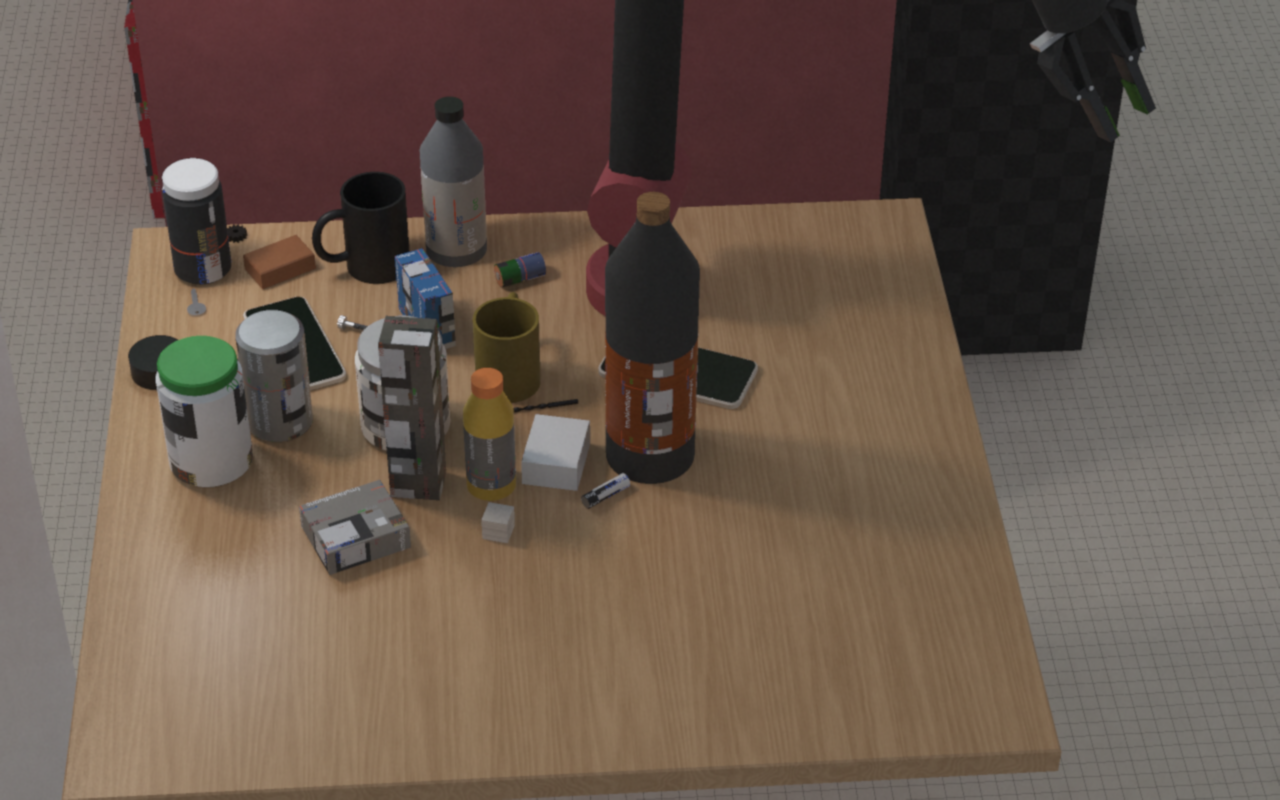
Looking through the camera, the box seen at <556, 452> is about 2.47m away.
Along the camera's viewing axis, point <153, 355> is 2.58m out.
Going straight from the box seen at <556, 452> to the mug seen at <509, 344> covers 0.13m.
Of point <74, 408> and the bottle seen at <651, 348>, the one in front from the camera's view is the bottle seen at <651, 348>.
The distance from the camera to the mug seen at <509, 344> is 2.52m.
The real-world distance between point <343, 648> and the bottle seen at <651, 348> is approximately 0.39m.
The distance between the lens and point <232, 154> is 3.08m.
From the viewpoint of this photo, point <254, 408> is 2.49m away.
